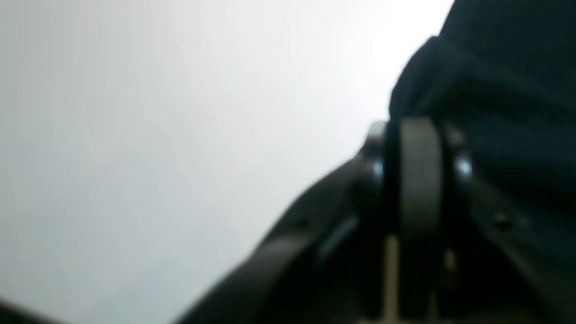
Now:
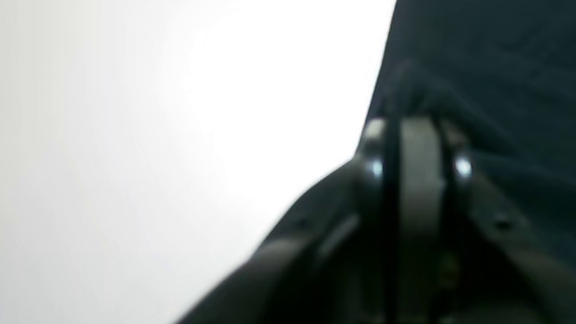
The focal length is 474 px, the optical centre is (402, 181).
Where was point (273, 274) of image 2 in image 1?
on the gripper
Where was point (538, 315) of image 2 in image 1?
on the gripper
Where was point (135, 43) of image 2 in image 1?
out of view
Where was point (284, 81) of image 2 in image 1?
out of view
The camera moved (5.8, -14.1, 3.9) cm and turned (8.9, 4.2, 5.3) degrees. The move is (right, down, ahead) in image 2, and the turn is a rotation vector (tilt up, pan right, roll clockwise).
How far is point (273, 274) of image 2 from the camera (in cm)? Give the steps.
Same point in image 1: it moves with the camera, so can't triangulate
Estimated depth ~ 7.2 cm
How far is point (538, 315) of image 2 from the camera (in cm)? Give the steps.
Same point in image 1: it moves with the camera, so can't triangulate
Estimated depth ~ 6.7 cm
